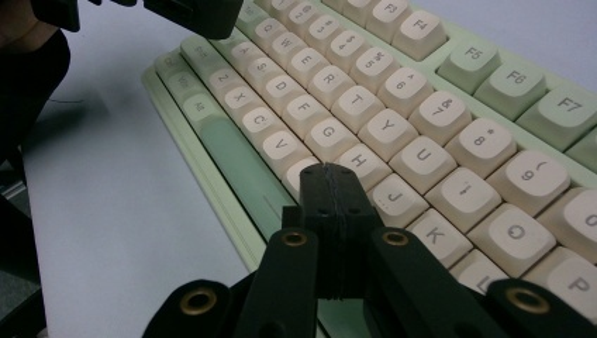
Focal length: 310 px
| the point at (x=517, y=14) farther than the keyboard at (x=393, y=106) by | 52 mm. |
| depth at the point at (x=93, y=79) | 236 mm. |
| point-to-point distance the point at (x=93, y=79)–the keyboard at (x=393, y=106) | 230 mm. |
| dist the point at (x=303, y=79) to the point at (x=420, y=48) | 55 mm. |
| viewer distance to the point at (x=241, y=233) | 122 mm. |
